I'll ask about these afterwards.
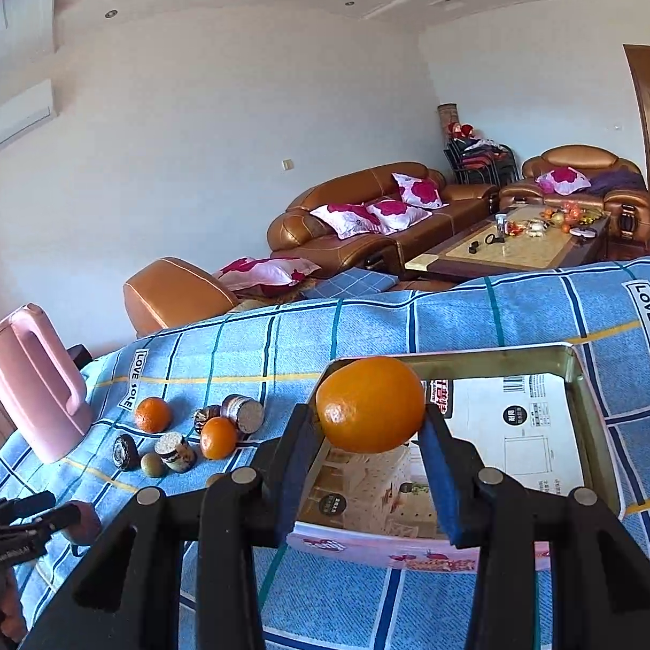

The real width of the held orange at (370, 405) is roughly 3.8 cm.
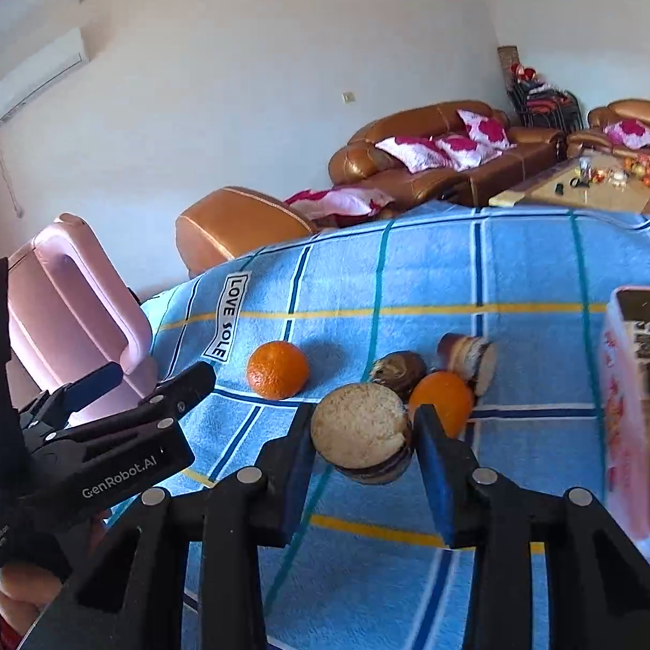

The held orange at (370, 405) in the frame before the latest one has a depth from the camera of 10.1 cm.
